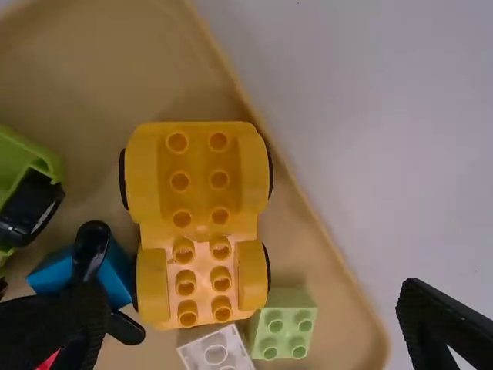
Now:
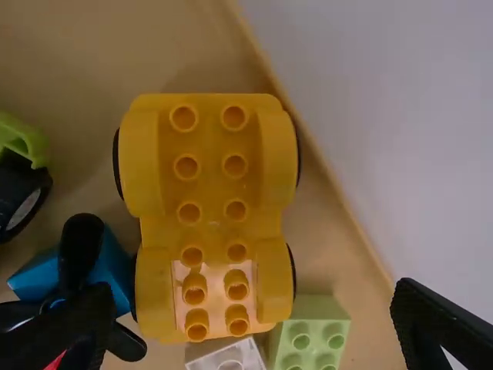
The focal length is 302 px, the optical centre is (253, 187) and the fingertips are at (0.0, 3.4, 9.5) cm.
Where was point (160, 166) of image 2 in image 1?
[158, 182]
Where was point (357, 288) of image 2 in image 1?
[323, 280]
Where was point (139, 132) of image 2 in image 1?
[141, 154]
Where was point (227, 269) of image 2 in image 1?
[213, 266]
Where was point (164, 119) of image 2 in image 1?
[161, 143]
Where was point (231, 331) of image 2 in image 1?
[216, 317]
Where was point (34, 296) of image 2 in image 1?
[50, 290]
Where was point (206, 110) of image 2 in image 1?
[195, 136]
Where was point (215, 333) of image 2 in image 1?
[203, 320]
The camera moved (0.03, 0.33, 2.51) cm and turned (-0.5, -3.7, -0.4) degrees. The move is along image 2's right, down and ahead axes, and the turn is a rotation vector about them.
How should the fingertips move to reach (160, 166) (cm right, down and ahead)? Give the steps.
Match in image 1: (158, 182)
Lens distortion: small
Corrected for the turn = (158, 182) rotated by (0.5, 3.7, 0.4) degrees = (179, 179)
Disparity in x = 179 - 160 = 19 px
Pixels from centre = 179 - 253 = -74 px
Depth = (focal length * move right - pixels from centre * move ahead) / disparity = (302 * 0.03 - (-74) * 2.51) / 19 = (9.06 - (-185.74)) / 19 = 194.8 / 19 = 10.3 cm
Right of the camera = (x - centre x) * depth / focal length = (160 - 253) * 10.3 / 302 = -3.2 cm
Down from the camera = (y - centre y) * depth / focal length = (166 - 187) * 10.3 / 302 = -0.7 cm
Offset = (right, down, depth) - fingertips = (-3.2, -0.7, 10.3) - (0.0, 3.4, 9.5) = (-3.2, -4.1, 0.8) cm
Between the fingers? no
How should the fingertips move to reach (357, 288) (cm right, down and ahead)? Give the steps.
Match in image 1: (323, 280)
Lens distortion: small
Corrected for the turn = (323, 280) rotated by (0.5, 3.7, 0.4) degrees = (343, 279)
Disparity in x = 343 - 357 = -14 px
Pixels from centre = 343 - 253 = 90 px
Depth = (focal length * move right - pixels from centre * move ahead) / disparity = (302 * 0.03 - 90 * 2.51) / (-14) = (9.06 - 225.9) / (-14) = -216.84 / (-14) = 15.5 cm
Right of the camera = (x - centre x) * depth / focal length = (357 - 253) * 15.5 / 302 = 5.3 cm
Down from the camera = (y - centre y) * depth / focal length = (288 - 187) * 15.5 / 302 = 5.2 cm
Offset = (right, down, depth) - fingertips = (5.3, 5.2, 15.5) - (0.0, 3.4, 9.5) = (5.3, 1.8, 6.0) cm
Between the fingers? no
